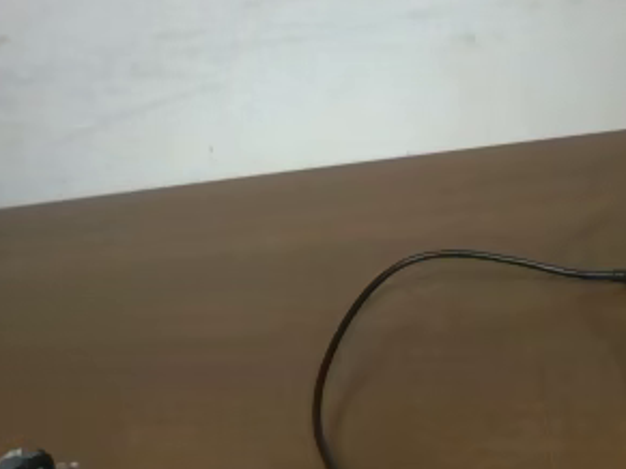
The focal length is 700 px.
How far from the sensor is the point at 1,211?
810 mm

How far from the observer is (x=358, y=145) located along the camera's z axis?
0.65 m

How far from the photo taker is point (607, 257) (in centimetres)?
42.0

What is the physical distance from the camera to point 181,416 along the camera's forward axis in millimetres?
407

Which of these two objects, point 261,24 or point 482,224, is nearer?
point 482,224

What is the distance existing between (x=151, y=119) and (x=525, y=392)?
19.10 inches

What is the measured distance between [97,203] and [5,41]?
0.17 m

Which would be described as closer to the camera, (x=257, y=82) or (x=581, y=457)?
(x=581, y=457)

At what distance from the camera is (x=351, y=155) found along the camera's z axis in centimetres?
66.1

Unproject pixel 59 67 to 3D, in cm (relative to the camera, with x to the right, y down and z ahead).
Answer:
(-24.0, -16.0, 70.2)

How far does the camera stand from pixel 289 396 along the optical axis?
0.39 m

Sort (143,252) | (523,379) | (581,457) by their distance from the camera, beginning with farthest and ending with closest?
(143,252) > (523,379) > (581,457)

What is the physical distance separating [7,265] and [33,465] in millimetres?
623

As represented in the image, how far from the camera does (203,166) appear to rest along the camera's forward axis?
2.345ft

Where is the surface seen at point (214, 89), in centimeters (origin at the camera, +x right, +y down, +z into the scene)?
(-8.9, -13.5, 66.6)

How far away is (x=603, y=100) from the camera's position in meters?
0.56

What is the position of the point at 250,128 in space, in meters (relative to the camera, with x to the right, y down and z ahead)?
(-0.057, -0.101, 0.677)

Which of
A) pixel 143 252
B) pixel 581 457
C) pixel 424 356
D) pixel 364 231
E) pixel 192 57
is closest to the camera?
pixel 581 457

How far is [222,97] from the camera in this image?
66.8cm

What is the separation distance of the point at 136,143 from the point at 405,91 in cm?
28.1

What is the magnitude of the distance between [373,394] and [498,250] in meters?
0.15

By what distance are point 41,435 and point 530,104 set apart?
44.3cm

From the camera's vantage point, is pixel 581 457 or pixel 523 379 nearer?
pixel 581 457
